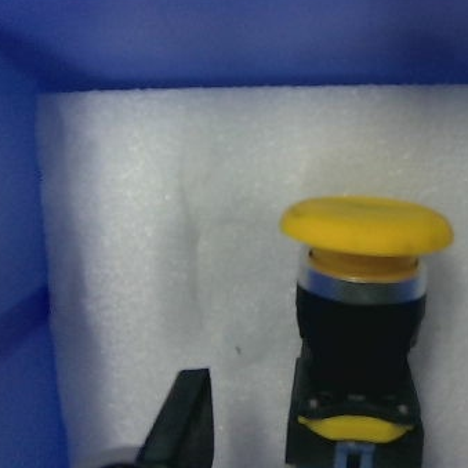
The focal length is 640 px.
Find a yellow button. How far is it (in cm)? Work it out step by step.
Pixel: (344, 224)
Edge pixels: (280, 226), (449, 226)
Size in pixels = 449 - 280 = 169 px
Physical size ≈ 3.7 cm
Depth = focal length · physical size / size in pixels = 640 · 3.7 / 169 = 14.0 cm
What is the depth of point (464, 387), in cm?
16.8
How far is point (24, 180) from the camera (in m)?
0.159
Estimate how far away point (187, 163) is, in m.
0.163
